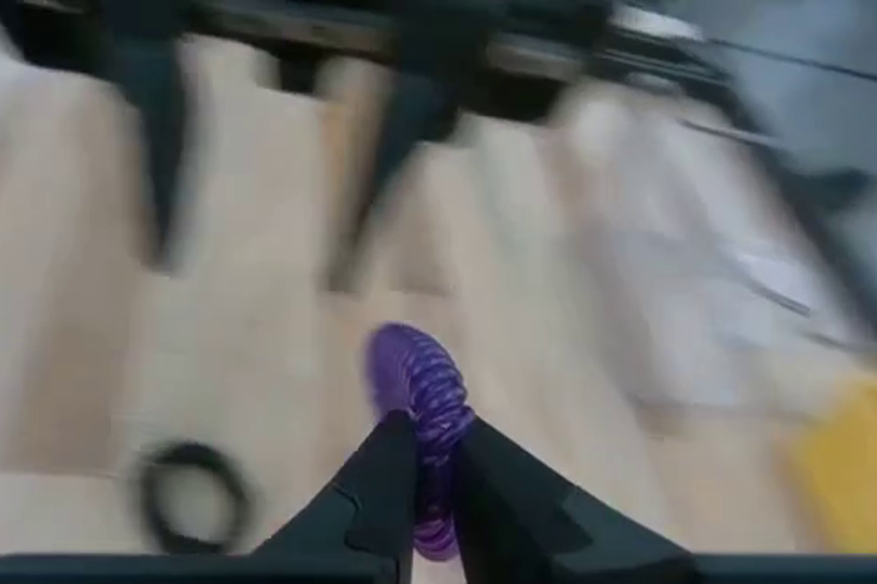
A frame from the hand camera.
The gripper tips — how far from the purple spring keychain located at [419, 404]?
0.9 cm.
